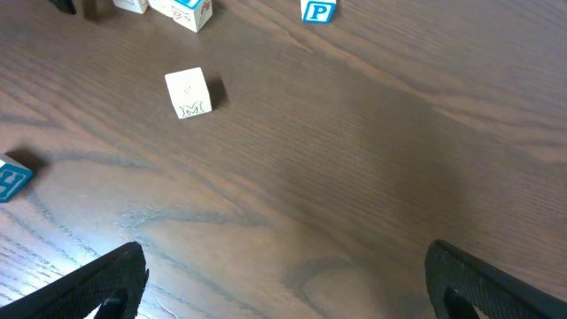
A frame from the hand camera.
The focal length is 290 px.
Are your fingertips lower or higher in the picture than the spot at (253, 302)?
Higher
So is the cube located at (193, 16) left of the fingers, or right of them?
Left
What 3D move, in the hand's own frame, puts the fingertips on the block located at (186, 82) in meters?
0.080 m left; 0.029 m up; 0.171 m forward
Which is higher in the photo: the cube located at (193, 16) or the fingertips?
The cube located at (193, 16)
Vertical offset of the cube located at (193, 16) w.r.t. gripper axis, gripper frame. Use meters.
0.081 m up
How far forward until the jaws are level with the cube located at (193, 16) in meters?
Approximately 0.226 m
